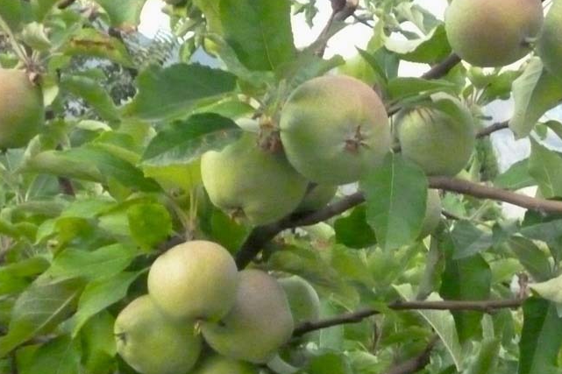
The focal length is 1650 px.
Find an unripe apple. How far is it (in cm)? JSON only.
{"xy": [334, 130], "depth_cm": 91.4}
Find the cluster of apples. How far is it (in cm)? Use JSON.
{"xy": [525, 25], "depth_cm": 93.5}
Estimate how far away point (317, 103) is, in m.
0.919
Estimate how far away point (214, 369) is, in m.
1.014
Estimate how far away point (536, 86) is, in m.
1.021
